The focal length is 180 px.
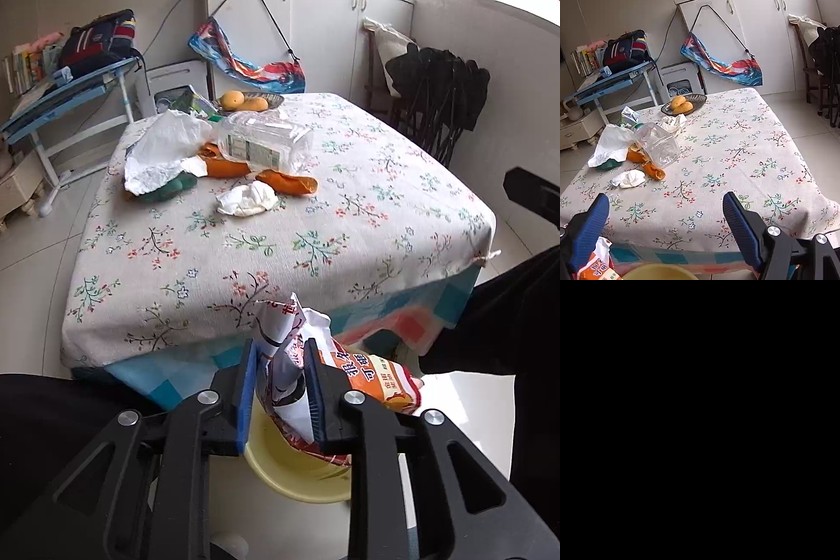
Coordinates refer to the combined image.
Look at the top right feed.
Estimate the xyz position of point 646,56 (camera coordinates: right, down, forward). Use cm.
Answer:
(-38.4, -64.1, 122.3)

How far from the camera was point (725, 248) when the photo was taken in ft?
0.718

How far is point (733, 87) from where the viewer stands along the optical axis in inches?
55.36

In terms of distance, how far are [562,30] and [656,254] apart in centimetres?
219.0

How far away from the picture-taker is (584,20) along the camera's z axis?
1234 mm

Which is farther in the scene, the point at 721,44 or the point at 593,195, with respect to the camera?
the point at 721,44

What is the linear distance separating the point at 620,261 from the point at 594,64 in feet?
5.600

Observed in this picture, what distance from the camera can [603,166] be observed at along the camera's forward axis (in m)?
0.347

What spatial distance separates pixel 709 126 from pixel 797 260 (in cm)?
38.7

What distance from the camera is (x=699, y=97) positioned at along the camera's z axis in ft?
1.981

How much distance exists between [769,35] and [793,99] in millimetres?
580

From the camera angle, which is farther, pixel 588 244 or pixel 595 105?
pixel 595 105

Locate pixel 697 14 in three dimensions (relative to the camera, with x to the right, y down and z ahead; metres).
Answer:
(0.024, -0.936, 1.118)

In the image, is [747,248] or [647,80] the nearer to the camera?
[747,248]

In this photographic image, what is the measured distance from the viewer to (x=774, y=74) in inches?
52.88

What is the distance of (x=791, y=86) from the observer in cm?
138.1

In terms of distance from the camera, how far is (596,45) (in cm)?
135.3
